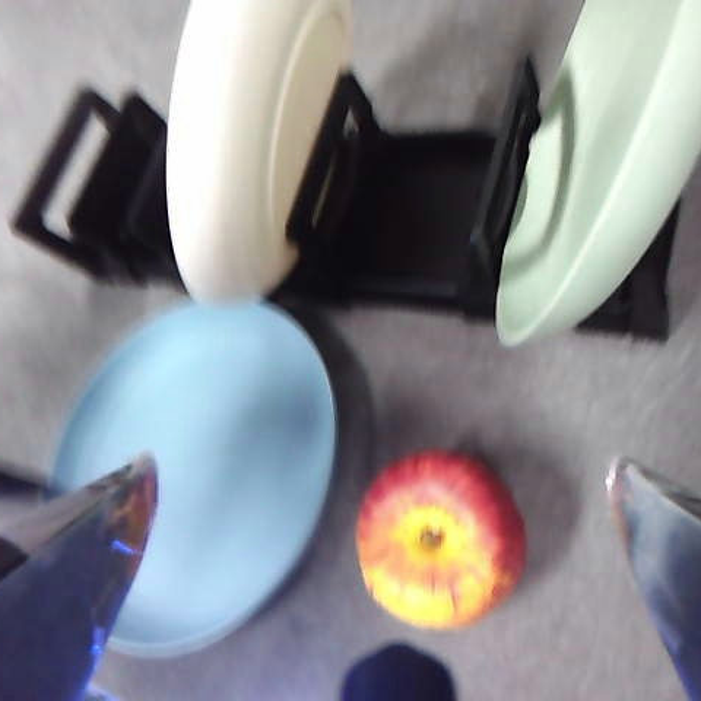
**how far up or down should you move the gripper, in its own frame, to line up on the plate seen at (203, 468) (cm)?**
Down 13.3 cm

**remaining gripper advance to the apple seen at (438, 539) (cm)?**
9.9 cm

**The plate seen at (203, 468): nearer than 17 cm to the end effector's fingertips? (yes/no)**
No

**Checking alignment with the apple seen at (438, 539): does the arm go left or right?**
Right

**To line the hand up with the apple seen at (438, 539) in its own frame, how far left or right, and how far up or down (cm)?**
Right 2.0 cm and down 9.2 cm

